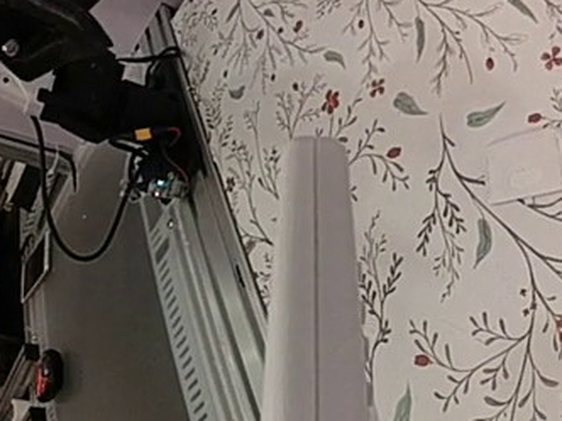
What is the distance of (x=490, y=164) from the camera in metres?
0.300

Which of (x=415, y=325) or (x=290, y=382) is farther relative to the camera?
(x=415, y=325)

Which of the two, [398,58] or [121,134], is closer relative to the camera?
[398,58]

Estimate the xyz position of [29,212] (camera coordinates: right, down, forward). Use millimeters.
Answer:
(-470, 4, 1015)

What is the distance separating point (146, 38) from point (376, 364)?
0.596m

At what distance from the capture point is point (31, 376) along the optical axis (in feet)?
2.741

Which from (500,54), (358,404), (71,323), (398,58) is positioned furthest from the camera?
(71,323)

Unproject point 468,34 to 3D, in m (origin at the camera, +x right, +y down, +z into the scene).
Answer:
(0.116, -0.110, 0.337)

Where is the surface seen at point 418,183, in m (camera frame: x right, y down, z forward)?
(0.084, -0.016, 0.344)

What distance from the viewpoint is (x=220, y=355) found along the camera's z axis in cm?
46.2

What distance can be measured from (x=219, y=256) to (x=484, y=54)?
0.279m

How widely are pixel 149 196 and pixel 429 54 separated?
0.371m

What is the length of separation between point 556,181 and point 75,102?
1.387 feet

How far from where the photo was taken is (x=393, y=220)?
355 mm

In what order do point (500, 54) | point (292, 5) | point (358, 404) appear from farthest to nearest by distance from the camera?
point (292, 5) → point (500, 54) → point (358, 404)

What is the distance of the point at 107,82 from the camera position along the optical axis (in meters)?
0.542

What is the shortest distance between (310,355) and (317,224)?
3.0cm

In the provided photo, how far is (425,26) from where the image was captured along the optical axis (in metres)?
0.366

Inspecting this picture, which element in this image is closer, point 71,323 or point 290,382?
point 290,382

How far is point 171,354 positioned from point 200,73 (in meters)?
0.292

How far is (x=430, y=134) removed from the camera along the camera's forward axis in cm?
34.5

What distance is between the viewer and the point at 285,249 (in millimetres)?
107

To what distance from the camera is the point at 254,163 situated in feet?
1.591
